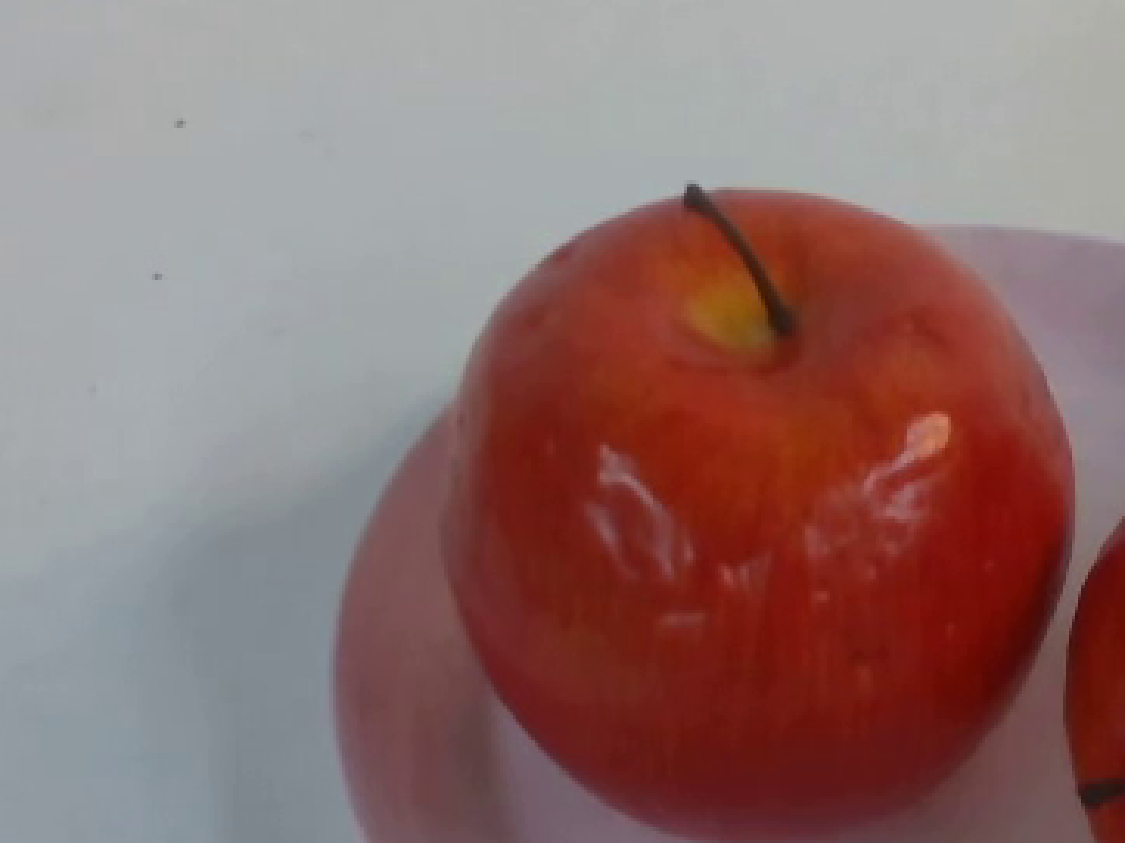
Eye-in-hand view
Give the depth of the apple @ (762, 493) relative to the camera. (Unit: millimeters) Use a full sentence. The apple @ (762, 493) lies at roughly 207 millimetres from the camera.
Hey, how wide's the apple @ (762, 493)? (Unit: millimeters) Use a full sentence. The physical width of the apple @ (762, 493) comes out to 76 millimetres.
